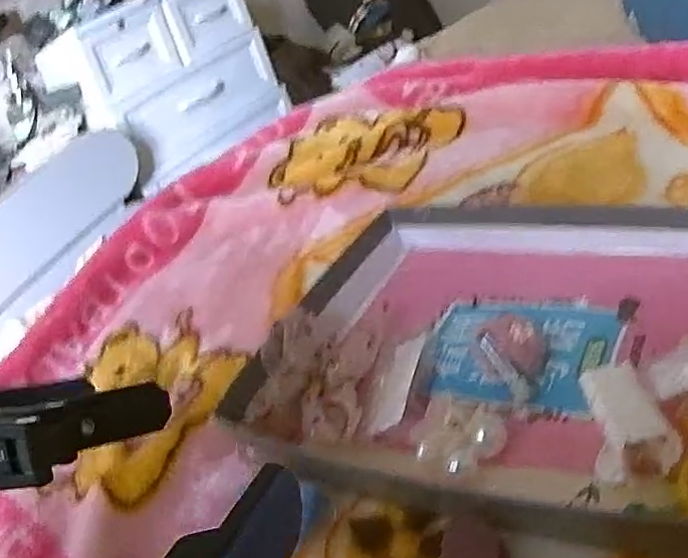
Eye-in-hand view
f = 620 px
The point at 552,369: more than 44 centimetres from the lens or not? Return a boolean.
False
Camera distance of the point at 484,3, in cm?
328.7 centimetres
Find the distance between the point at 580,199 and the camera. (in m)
0.469 metres
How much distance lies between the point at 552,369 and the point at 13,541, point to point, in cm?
40.5 centimetres
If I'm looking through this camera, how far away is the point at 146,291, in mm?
621 millimetres
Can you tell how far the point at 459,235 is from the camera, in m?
0.468 metres
